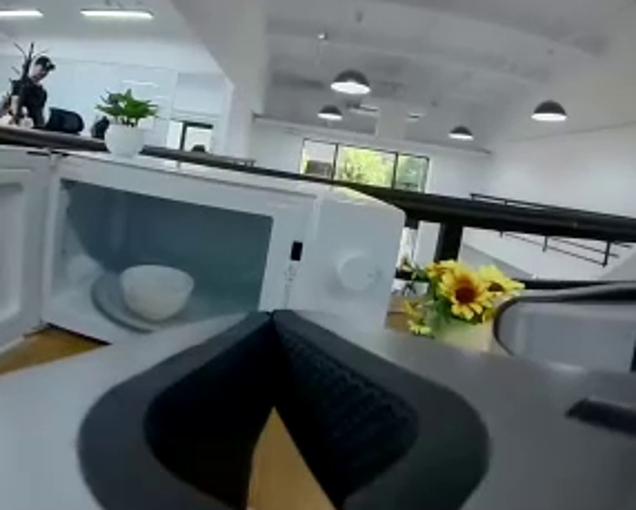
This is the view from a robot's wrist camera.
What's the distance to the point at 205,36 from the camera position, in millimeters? 2456 mm
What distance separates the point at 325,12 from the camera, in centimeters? 385.3 cm
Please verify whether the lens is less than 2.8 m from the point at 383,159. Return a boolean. false
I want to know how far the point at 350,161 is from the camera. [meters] 5.777 m
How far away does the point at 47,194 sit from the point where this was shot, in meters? 0.336 m
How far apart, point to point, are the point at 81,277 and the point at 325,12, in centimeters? 480.9 cm
